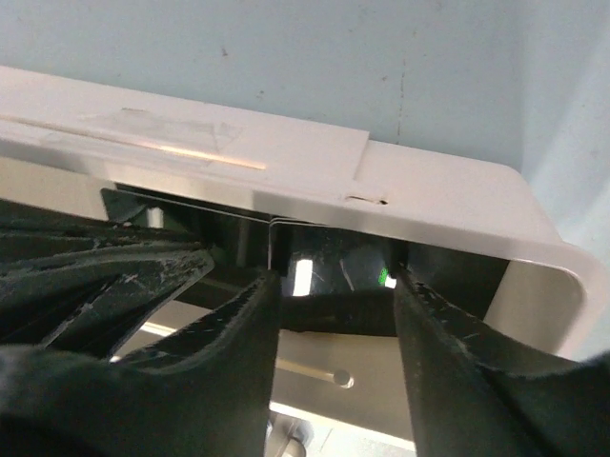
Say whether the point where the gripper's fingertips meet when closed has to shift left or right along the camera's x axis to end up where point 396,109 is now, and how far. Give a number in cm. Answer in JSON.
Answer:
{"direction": "right", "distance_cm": 2.0}

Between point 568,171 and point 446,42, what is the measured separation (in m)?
0.062

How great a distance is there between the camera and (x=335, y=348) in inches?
6.71

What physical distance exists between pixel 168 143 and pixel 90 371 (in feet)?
0.301

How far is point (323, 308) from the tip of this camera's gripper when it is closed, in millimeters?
24

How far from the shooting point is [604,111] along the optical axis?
123 millimetres

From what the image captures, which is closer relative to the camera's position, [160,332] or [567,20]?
[567,20]

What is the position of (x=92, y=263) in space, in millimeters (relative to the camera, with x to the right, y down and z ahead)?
(-61, 10, 123)

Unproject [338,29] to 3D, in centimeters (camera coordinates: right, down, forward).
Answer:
(1.1, -6.6, 13.5)

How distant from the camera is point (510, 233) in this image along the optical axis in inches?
3.64

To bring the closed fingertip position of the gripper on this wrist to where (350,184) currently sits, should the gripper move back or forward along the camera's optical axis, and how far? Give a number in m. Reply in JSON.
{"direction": "back", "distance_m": 0.038}

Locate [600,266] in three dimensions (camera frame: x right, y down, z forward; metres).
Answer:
(0.068, 0.009, 0.088)

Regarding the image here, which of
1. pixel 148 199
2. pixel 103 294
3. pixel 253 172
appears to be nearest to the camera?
pixel 253 172

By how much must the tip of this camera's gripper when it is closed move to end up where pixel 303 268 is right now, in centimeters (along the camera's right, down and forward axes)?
(-1.2, -0.2, 0.7)

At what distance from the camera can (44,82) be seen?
0.168 meters

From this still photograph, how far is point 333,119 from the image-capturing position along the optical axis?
152mm

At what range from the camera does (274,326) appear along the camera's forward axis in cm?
13.2

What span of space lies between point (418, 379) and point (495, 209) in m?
0.049

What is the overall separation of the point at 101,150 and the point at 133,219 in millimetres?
56

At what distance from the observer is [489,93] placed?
0.131 m

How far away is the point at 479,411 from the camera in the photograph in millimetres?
58

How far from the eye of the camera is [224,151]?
12.1 cm

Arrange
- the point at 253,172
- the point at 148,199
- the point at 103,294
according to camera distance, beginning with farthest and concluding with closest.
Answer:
the point at 148,199 > the point at 103,294 > the point at 253,172

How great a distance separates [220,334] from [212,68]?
10.8 centimetres

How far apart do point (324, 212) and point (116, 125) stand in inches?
3.02

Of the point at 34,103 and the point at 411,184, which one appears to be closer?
the point at 411,184

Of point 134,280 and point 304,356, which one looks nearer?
point 134,280
